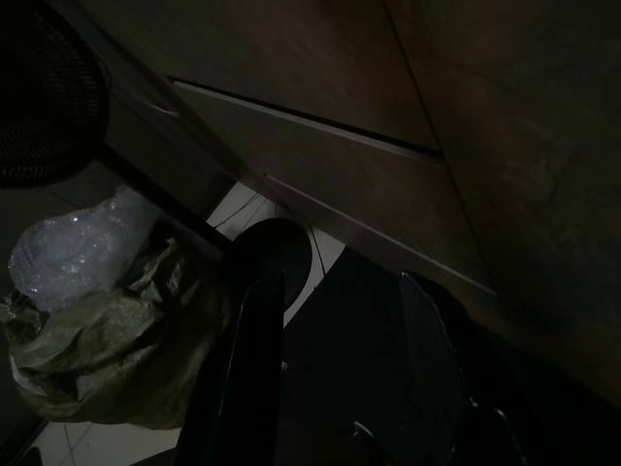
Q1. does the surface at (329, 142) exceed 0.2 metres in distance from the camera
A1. Yes

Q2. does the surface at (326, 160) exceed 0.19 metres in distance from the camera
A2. Yes

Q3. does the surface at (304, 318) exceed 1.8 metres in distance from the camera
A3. No

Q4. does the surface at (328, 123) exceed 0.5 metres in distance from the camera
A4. No

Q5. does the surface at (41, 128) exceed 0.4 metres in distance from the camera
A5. Yes

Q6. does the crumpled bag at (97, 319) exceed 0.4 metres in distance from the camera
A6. Yes

